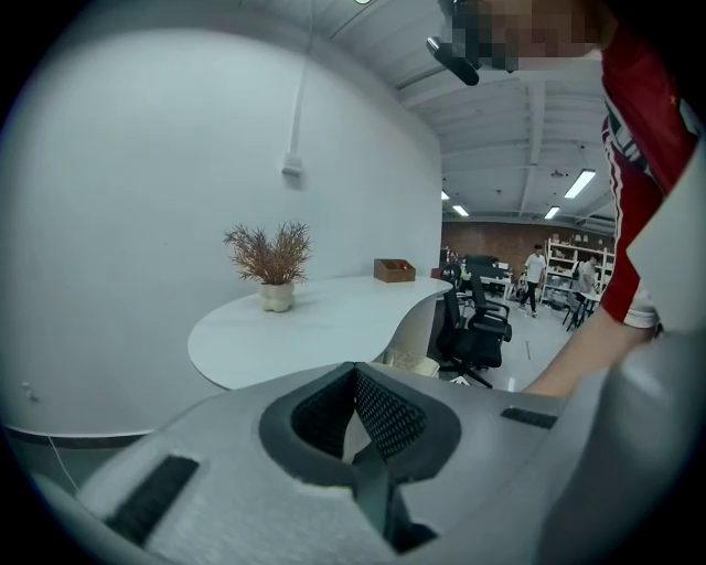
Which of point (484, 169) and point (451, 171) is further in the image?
point (451, 171)

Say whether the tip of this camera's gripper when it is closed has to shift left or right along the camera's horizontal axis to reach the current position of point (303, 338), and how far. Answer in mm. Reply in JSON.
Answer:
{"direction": "left", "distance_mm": 114}

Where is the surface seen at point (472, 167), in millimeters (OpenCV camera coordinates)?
(2233, -2127, 2344)

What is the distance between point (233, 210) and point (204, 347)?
1.888 feet

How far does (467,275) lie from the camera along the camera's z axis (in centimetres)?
330.3

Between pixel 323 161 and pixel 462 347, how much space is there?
1.731 m

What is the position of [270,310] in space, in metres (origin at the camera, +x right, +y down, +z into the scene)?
(-0.252, 0.091, 0.477)

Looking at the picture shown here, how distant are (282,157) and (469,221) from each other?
599.1 cm

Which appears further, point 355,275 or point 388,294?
point 355,275

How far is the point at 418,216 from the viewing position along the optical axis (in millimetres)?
1588

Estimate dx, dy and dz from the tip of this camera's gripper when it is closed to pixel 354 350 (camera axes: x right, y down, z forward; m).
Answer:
(-0.005, 0.081, 0.197)

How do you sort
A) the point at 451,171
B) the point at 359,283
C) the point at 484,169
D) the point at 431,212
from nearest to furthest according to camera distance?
1. the point at 359,283
2. the point at 431,212
3. the point at 484,169
4. the point at 451,171

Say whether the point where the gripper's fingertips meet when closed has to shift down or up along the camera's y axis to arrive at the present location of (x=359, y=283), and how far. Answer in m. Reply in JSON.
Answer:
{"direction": "up", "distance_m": 0.042}

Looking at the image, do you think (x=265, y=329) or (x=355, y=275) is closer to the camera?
(x=265, y=329)

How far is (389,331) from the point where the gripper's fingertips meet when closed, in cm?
28.8

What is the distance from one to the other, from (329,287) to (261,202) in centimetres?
50.4

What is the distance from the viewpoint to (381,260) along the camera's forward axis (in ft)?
3.311

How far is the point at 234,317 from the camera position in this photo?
1.358 ft

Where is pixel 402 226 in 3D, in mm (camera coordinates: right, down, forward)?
(438, -484, 1410)

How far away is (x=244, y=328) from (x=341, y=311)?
270mm

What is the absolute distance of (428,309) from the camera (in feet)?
3.068

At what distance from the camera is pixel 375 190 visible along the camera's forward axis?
3.662 feet

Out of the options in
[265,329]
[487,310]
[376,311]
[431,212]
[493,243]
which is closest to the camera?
[265,329]

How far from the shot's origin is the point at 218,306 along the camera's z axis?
0.602 m

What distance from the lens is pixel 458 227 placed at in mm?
4909

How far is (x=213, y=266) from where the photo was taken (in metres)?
0.569

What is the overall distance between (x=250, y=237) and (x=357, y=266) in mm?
767
